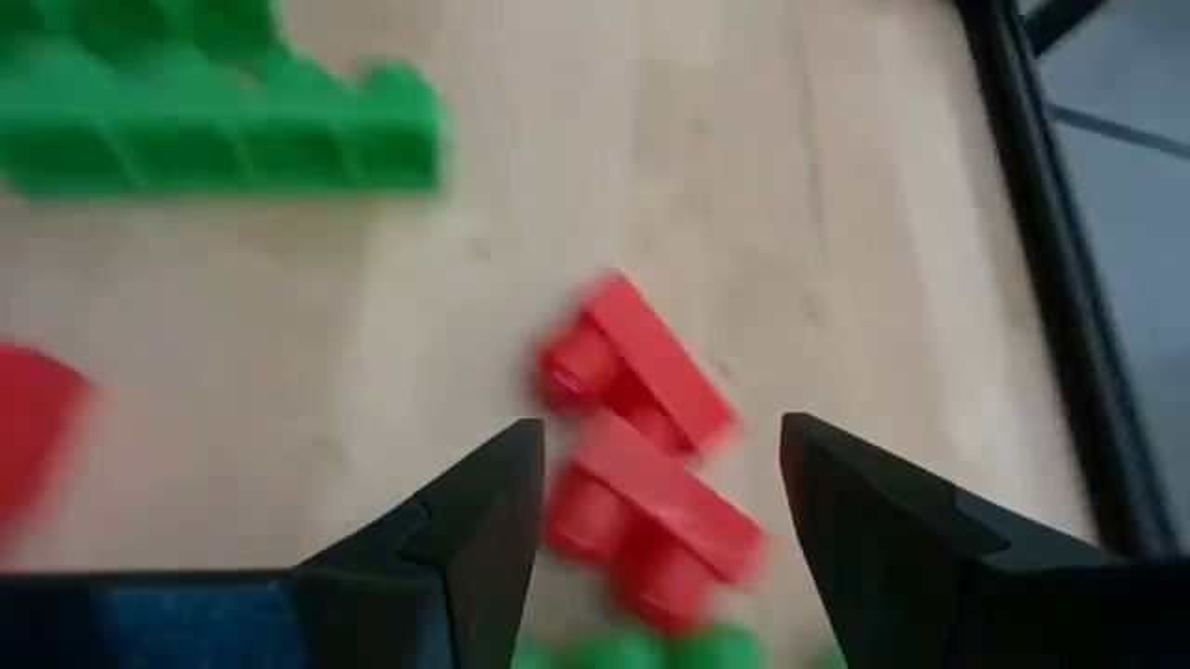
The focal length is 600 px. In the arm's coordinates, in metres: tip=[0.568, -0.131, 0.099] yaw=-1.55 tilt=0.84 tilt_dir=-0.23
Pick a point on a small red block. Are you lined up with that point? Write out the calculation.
Small red block: at (614, 363)
Where the gripper would land if it went straight down: (573, 502)
Offset right in the image ≈ 0.011 m
Offset up in the image ≈ 0.042 m
Image right, in the arm's axes = (cos(yaw), sin(yaw)) = (cos(-1.55), sin(-1.55)) = (0.021, -1.000)
Image up, in the arm's axes = (-sin(yaw), cos(yaw)) = (1.000, 0.021)
Move = offset right · image right + offset up · image up = 0.011 · (0.021, -1.000) + 0.042 · (1.000, 0.021) = (0.042, -0.010) m
Goal = tip + move = (0.568, -0.131) + (0.042, -0.010) = (0.610, -0.141) m
Distance to move = √(0.042² + (-0.010)²) = 0.043 m
Lined up (within 0.02 m)? 0.043 ≥ 0.02, so no
